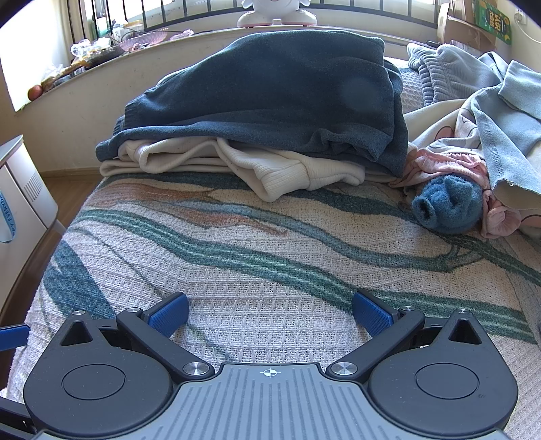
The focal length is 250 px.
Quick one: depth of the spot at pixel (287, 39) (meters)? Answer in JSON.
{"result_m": 0.171}
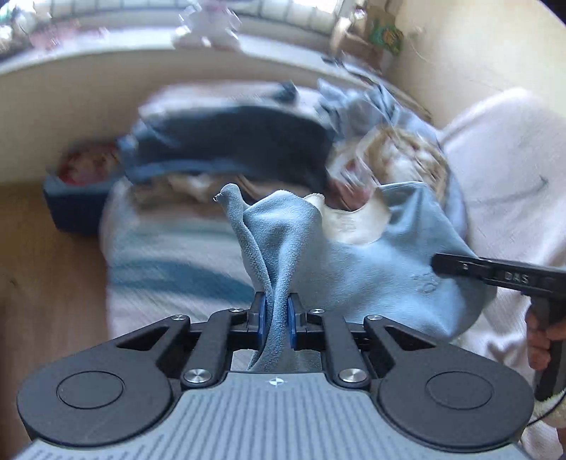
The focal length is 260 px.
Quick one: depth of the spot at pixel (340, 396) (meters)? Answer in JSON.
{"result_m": 0.052}
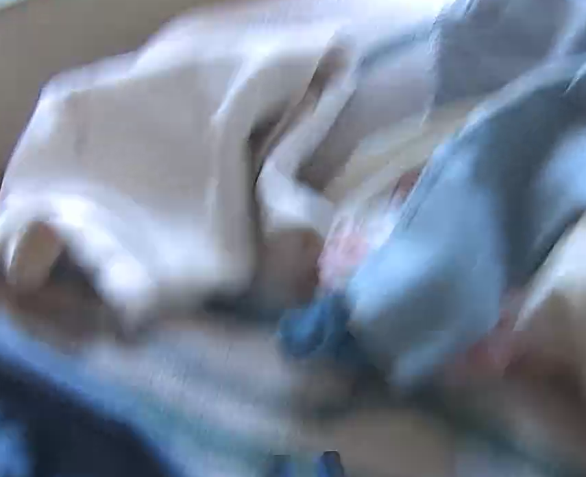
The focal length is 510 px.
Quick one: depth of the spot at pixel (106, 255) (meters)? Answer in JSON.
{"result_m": 0.331}
